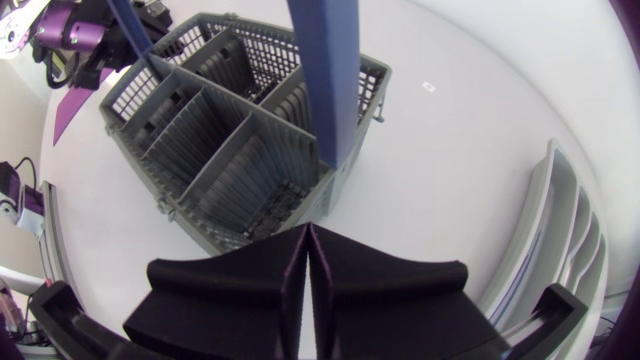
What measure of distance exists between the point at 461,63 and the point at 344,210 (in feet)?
1.10

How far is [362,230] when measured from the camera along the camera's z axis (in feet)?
0.69

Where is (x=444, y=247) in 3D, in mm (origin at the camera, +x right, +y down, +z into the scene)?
(137, 81, 195)

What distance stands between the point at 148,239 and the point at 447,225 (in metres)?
0.34

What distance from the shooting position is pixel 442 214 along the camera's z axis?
0.686 ft

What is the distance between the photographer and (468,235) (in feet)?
0.65

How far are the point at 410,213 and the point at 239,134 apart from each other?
0.18 m

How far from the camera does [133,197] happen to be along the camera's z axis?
0.23 metres

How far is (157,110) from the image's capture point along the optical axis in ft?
0.54

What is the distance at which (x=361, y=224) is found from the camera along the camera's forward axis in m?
0.21

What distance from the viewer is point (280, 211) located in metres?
0.20

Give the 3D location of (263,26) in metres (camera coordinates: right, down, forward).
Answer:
(-0.043, -0.130, 0.175)

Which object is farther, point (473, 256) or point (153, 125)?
point (473, 256)

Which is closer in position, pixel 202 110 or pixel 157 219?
pixel 202 110

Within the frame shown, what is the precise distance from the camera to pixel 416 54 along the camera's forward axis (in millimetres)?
309

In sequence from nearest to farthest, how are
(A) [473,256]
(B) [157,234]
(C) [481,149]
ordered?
1. (A) [473,256]
2. (B) [157,234]
3. (C) [481,149]

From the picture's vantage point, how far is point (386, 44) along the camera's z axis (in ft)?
1.05

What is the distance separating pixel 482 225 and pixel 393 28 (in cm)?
35.5

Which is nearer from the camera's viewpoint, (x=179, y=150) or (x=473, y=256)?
(x=179, y=150)

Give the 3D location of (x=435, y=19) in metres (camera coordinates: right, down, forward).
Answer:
(0.275, -0.329, 0.366)

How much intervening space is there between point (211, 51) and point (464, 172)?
308 millimetres

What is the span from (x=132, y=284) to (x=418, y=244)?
1.087 feet

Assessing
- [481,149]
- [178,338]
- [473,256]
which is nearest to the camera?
[178,338]
